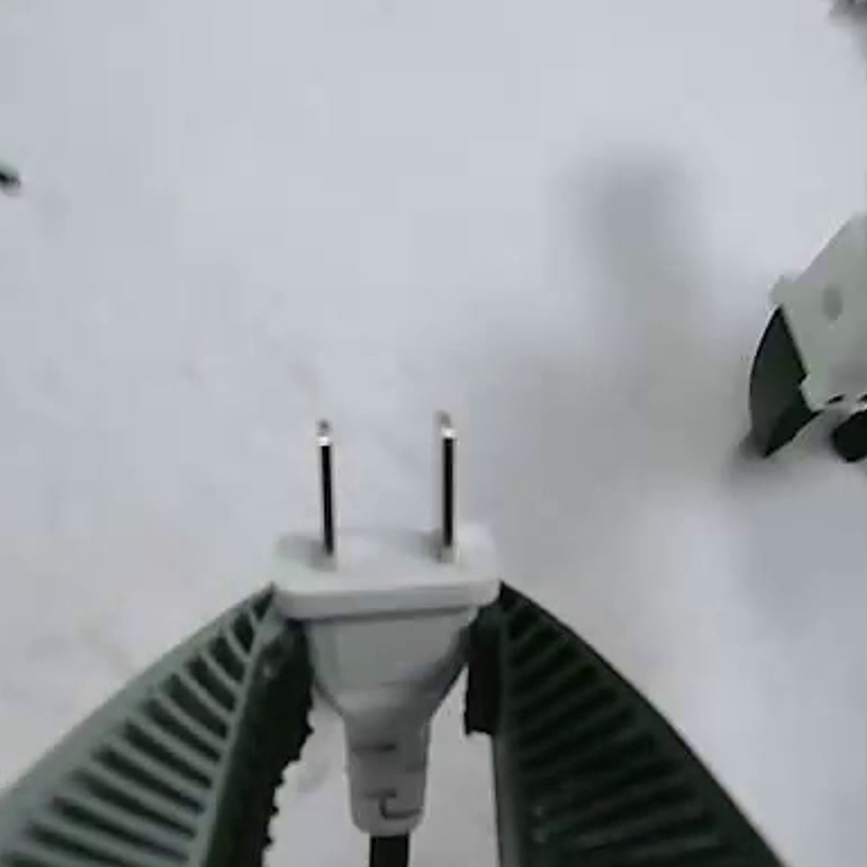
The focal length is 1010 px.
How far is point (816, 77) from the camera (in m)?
0.40
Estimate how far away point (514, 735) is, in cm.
10.1
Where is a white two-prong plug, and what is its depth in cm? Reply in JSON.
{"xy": [383, 602], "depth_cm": 11.8}
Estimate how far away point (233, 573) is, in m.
0.31
